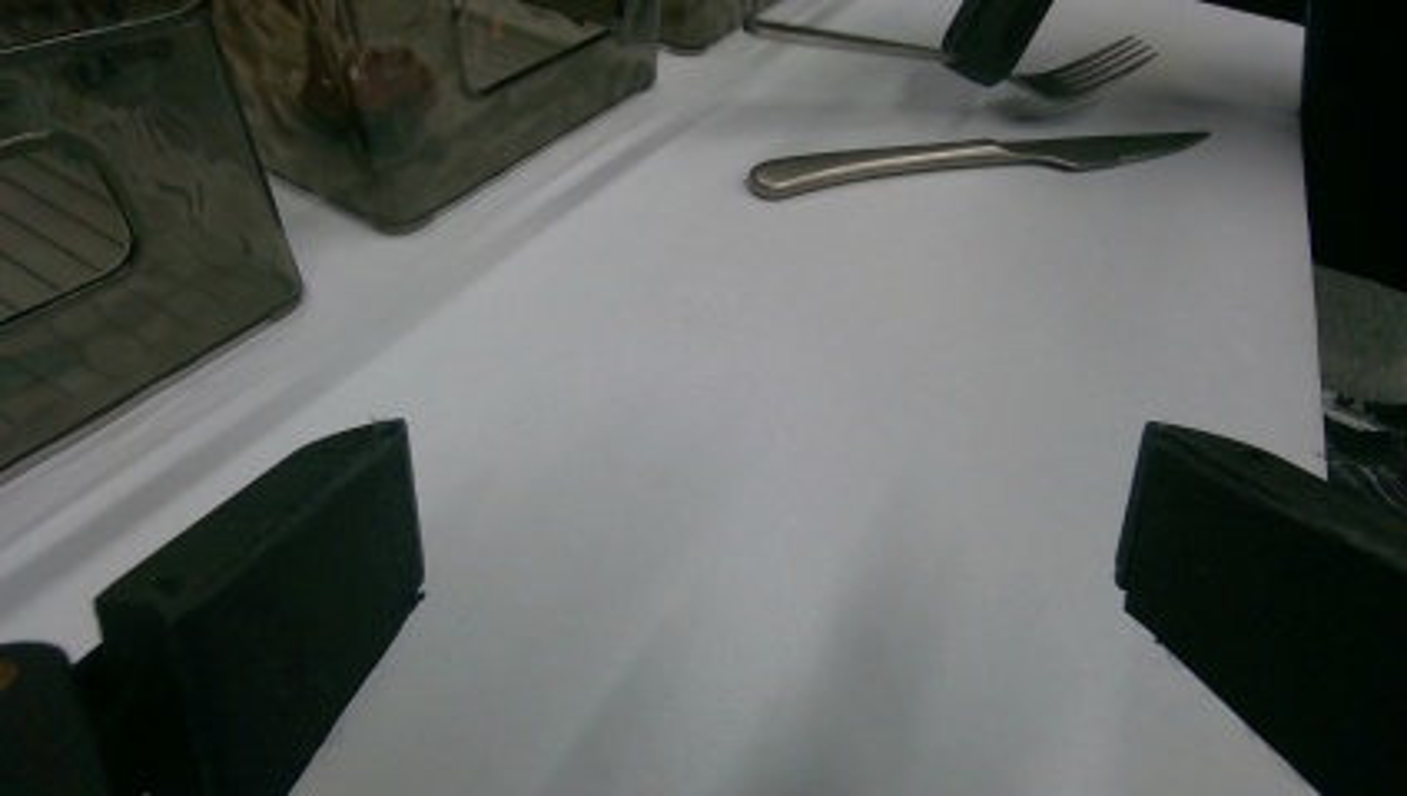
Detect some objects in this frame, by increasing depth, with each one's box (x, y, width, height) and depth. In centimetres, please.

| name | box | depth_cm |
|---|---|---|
| clear plastic bin | [0, 0, 302, 471] | 15.3 |
| clear plastic bin | [216, 0, 441, 232] | 19.8 |
| silver table knife | [747, 133, 461, 66] | 26.0 |
| silver fork | [743, 17, 412, 86] | 33.9 |

